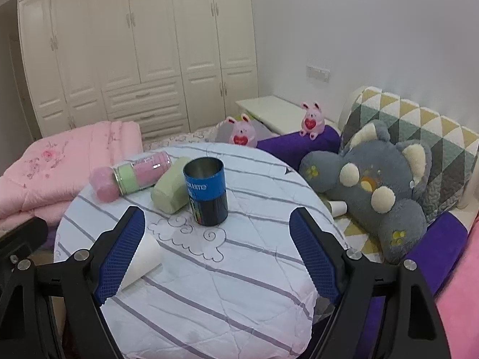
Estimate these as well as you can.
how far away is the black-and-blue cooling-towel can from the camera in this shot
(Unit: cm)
~34.4 cm
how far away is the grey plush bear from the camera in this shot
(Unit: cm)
~60.8 cm
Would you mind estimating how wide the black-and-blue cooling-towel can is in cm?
~6.0 cm
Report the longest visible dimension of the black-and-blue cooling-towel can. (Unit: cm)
~11.8 cm
